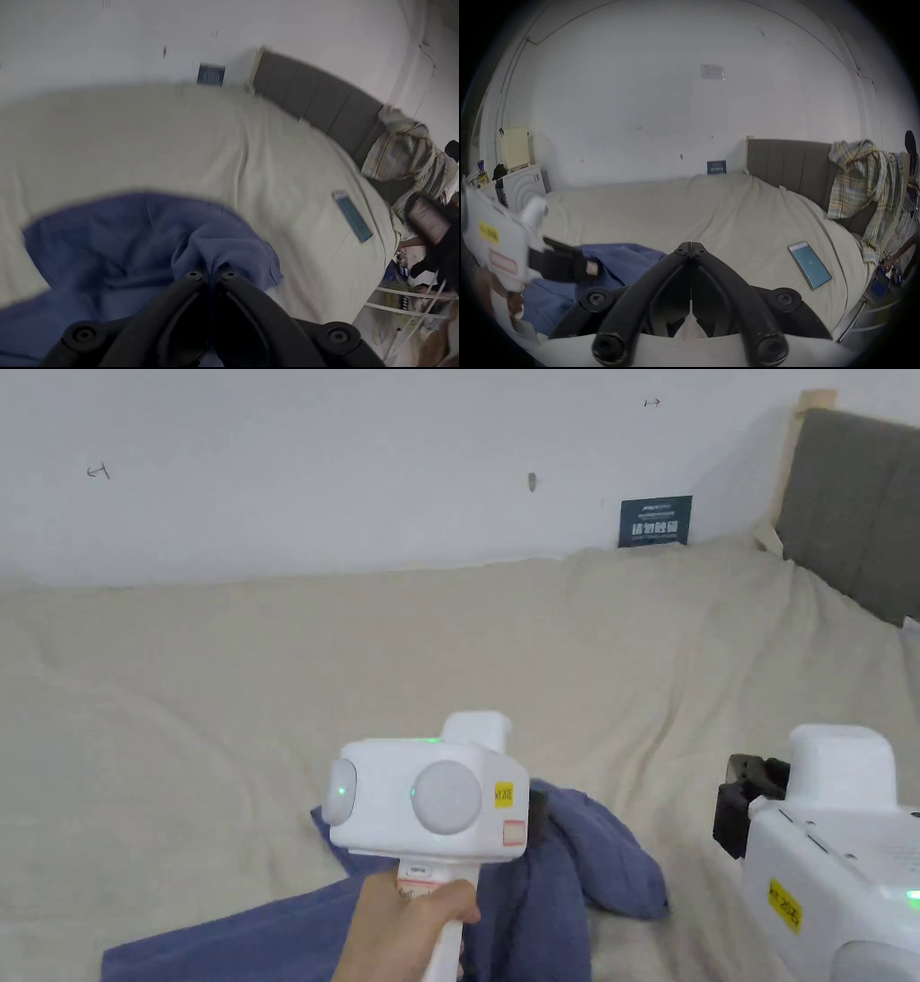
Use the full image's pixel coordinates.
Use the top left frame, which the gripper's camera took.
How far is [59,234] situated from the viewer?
0.166 metres

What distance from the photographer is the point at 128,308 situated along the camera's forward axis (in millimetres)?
139

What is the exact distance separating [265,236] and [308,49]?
5.184 ft

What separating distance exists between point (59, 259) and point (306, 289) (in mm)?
369

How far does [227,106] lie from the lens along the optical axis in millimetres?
677

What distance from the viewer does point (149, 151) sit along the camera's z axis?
363 mm

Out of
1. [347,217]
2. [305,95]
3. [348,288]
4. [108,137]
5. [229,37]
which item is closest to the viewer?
[348,288]

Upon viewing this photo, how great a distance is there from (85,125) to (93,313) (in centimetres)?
47.8

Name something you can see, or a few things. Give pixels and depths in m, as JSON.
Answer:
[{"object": "shirt", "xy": [104, 253], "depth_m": 0.179}]

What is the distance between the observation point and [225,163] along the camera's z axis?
40.1cm

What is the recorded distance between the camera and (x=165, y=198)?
0.270m

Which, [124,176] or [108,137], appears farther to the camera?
[108,137]

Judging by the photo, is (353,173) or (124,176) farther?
(353,173)

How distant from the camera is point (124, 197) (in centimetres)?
25.1

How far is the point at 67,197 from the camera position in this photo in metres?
0.218

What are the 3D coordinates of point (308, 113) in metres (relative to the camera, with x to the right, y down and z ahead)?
(0.379, -0.329, 0.759)

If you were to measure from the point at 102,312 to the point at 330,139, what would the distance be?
2.797 feet

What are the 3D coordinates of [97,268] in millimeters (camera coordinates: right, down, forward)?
(-160, 106, 161)
